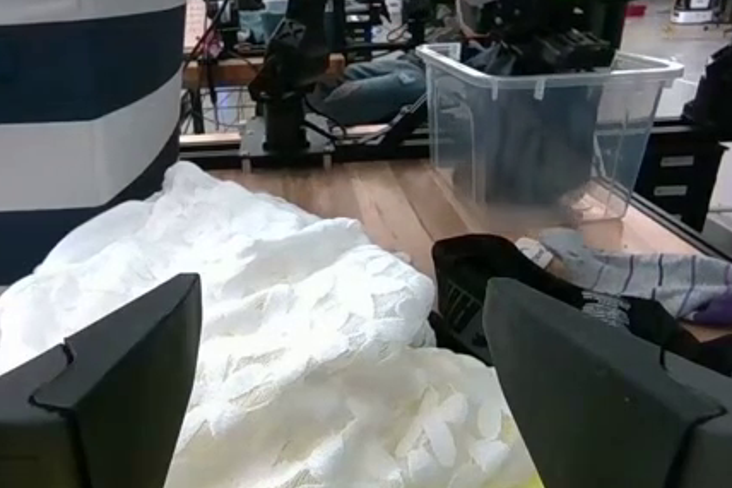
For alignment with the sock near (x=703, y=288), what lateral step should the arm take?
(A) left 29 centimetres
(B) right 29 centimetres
(B) right 29 centimetres
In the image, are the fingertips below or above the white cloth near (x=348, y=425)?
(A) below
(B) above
(B) above
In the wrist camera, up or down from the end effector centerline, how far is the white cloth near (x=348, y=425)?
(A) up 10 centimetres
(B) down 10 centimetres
(B) down 10 centimetres
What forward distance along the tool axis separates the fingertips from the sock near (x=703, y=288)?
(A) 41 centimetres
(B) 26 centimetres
(B) 26 centimetres
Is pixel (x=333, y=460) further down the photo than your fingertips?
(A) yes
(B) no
(A) yes
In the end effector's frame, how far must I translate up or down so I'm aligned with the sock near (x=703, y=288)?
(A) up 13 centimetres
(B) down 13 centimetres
(B) down 13 centimetres
